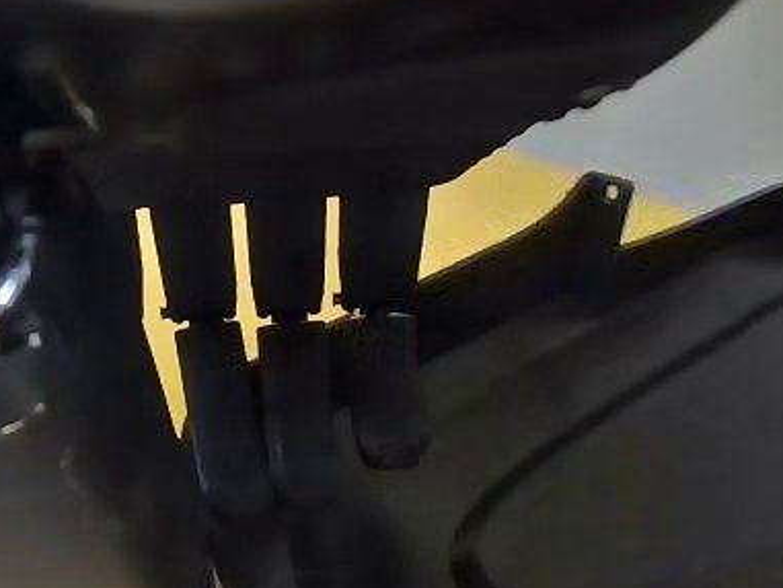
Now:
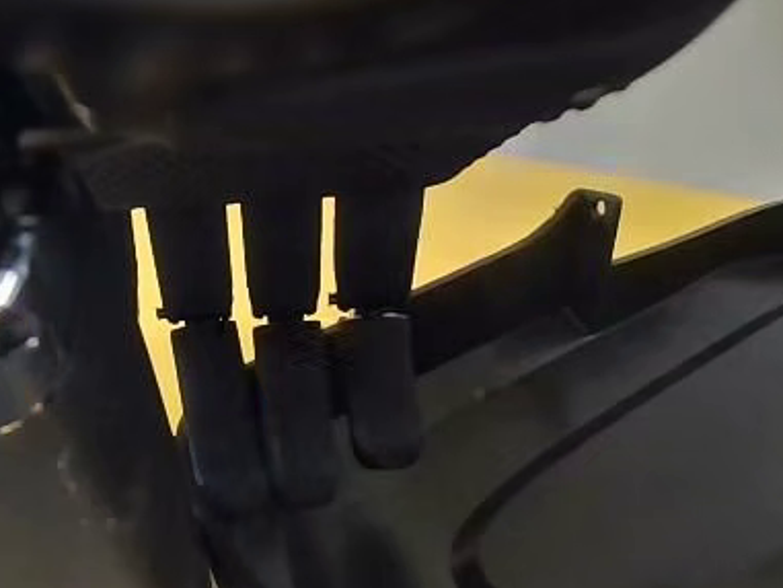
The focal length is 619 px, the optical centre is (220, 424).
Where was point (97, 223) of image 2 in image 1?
on the gripper
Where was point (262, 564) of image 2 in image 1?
on the gripper
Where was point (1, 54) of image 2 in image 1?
on the gripper
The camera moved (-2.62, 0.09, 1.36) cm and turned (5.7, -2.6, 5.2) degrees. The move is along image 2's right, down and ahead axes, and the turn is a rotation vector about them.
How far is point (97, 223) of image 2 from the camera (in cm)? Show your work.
In image 1: it moves with the camera, so can't triangulate
Depth ≈ 6.8 cm
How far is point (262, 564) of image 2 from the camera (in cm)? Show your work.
In image 1: it moves with the camera, so can't triangulate
Depth ≈ 10.3 cm
